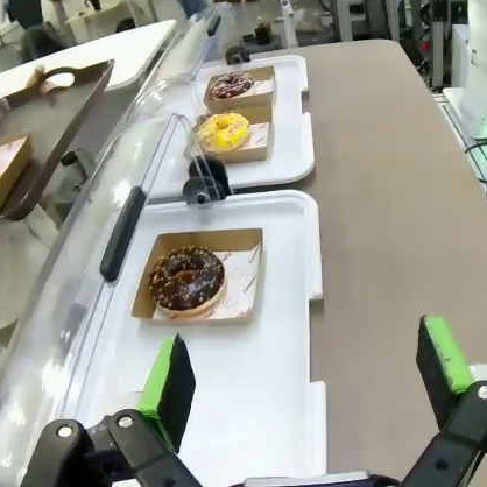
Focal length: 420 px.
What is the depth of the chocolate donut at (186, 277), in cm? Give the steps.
True size ≈ 8.9 cm
Edges: (149, 278), (224, 278)
Size in the image = 224 − 149 = 75 px
Distance = focal length × true size / size in the image = 420 × 8.9 / 75 = 49.8 cm
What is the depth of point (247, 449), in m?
0.352
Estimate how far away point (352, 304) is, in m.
0.458
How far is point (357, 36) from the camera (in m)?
2.796
